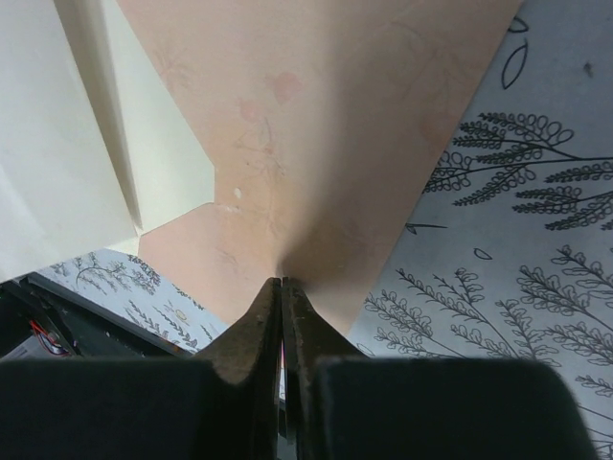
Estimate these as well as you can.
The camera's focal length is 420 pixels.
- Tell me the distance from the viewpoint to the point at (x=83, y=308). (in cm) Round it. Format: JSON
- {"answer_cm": 35}
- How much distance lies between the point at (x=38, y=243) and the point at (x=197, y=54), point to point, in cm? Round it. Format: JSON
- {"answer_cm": 11}
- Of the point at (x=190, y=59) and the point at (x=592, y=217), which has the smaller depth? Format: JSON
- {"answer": "point at (x=592, y=217)"}
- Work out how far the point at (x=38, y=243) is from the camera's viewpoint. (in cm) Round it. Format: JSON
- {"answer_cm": 17}
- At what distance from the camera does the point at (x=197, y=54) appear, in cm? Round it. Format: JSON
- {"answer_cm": 11}
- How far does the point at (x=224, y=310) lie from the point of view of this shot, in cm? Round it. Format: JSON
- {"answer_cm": 19}
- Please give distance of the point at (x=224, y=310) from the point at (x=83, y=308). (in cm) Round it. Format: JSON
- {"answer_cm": 23}
